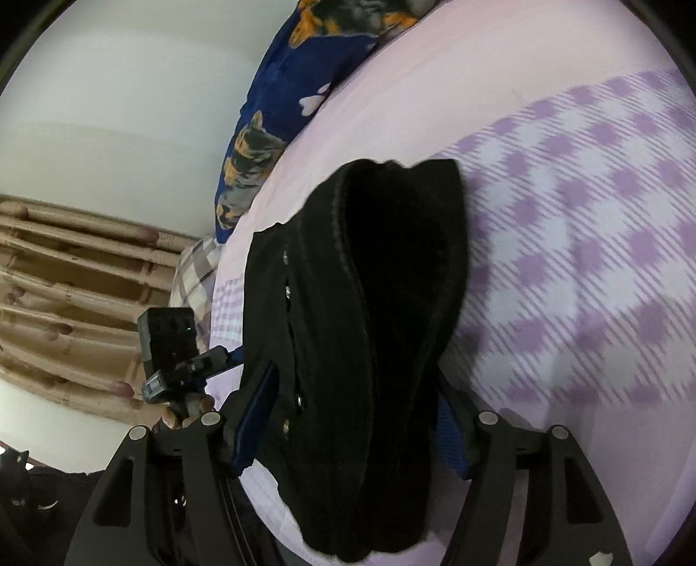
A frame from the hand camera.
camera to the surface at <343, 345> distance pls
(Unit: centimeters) 9.4 cm
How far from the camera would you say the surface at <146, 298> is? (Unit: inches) 40.9 in
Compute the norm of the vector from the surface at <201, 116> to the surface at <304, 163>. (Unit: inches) 16.6 in
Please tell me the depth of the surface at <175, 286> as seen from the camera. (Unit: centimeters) 95.5 cm
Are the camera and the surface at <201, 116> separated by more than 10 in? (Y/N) Y
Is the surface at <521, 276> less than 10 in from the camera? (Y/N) Y
